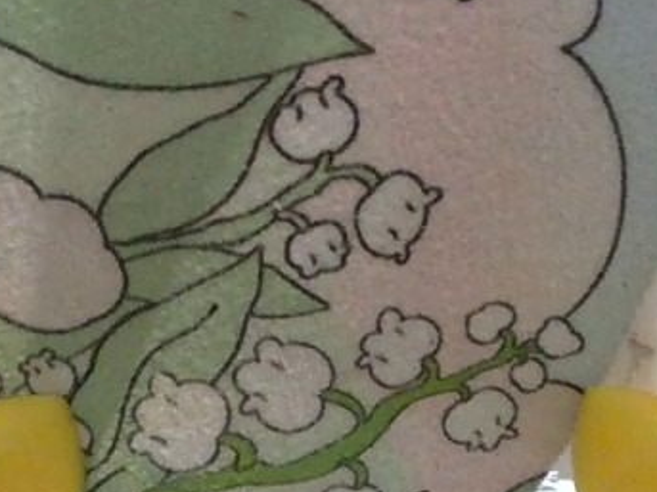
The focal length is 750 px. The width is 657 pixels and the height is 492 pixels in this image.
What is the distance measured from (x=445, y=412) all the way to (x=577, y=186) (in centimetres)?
3.2

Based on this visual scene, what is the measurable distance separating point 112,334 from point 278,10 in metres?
0.042

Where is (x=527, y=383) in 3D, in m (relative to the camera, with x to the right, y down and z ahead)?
(0.024, 0.017, 0.093)

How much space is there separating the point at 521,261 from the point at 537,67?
0.87 inches

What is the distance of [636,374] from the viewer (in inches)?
3.69

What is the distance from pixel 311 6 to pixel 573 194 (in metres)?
0.036

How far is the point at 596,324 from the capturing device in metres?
0.091

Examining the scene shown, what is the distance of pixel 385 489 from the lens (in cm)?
9.8

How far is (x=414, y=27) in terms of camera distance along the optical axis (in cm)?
7.6

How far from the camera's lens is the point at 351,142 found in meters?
0.080

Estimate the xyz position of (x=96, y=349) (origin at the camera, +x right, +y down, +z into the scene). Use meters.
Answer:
(-0.027, 0.012, 0.088)

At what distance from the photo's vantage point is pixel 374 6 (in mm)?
75

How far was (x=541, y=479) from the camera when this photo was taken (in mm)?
99

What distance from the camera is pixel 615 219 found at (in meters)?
0.085

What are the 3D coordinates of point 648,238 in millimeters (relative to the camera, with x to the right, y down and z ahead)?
(37, -1, 87)

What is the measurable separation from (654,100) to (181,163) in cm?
5.1

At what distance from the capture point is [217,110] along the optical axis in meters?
0.078
